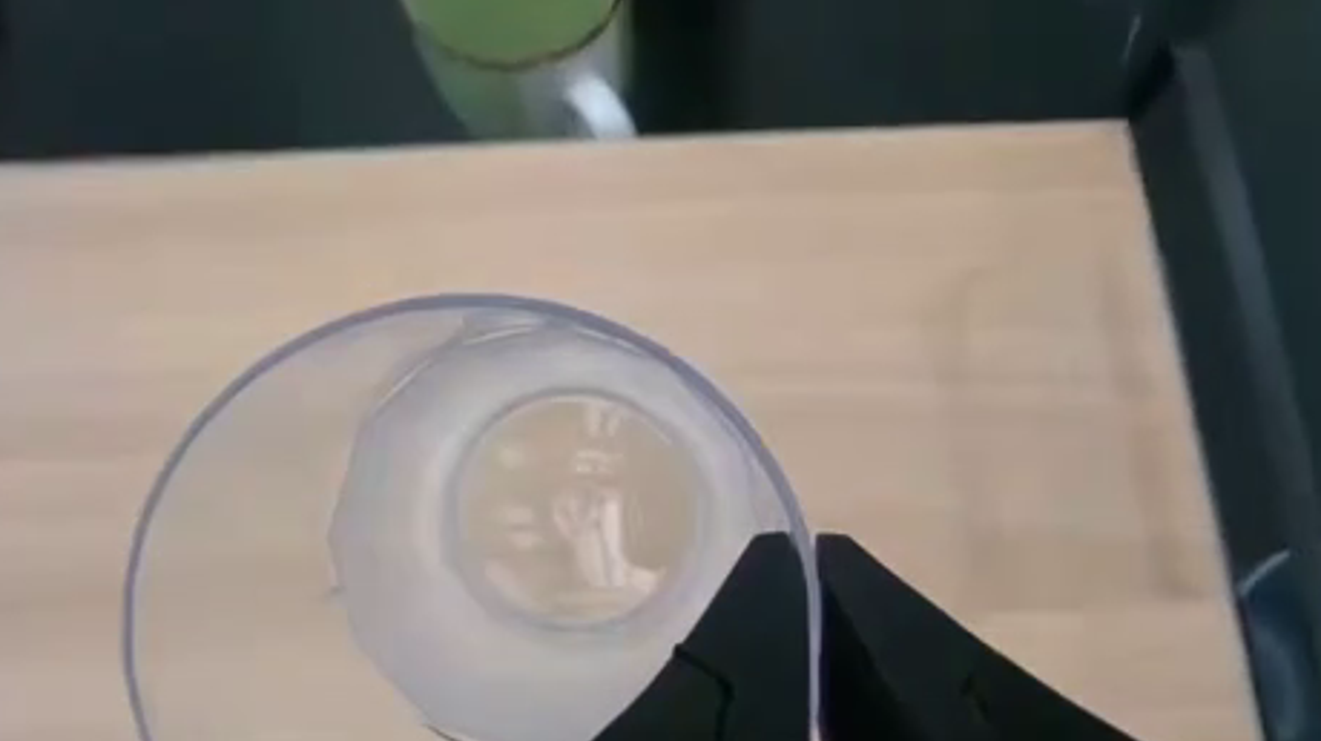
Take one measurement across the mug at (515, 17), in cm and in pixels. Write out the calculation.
Real size ≈ 8.1 cm
Endpoints: (409, 17), (624, 17)
Size in pixels = 624 - 409 = 215 px
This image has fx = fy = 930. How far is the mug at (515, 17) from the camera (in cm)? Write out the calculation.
Depth = focal length · real size / size in pixels = 930 · 8.1 / 215 = 35.0 cm
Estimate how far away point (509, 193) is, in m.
0.274
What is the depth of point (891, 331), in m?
0.263
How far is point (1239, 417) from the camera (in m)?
0.237
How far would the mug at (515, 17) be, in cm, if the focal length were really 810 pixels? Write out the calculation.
Depth = focal length · real size / size in pixels = 810 · 8.1 / 215 = 30.5 cm
